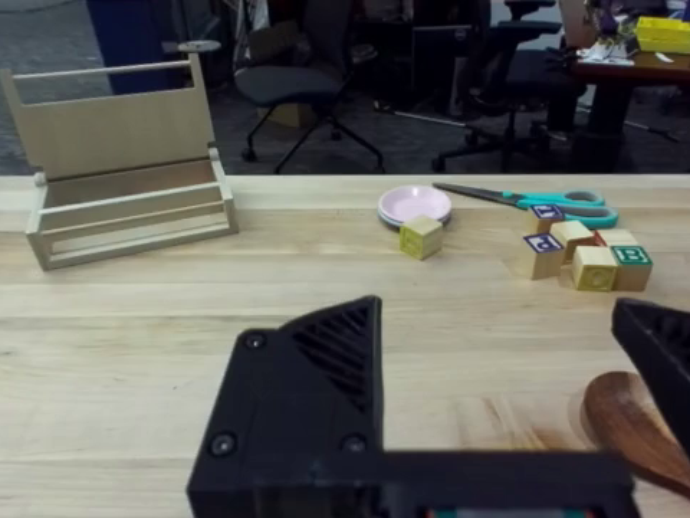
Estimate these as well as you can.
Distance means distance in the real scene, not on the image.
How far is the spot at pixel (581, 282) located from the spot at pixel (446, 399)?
~18.2cm
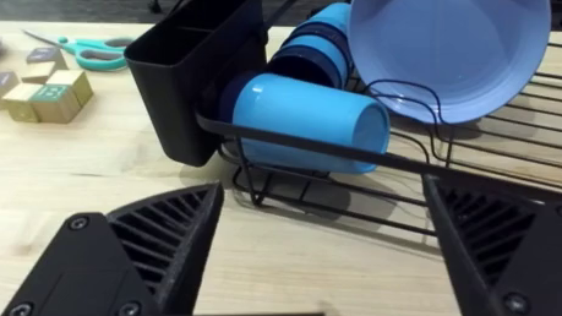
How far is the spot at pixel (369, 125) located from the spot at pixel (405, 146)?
~14.0cm
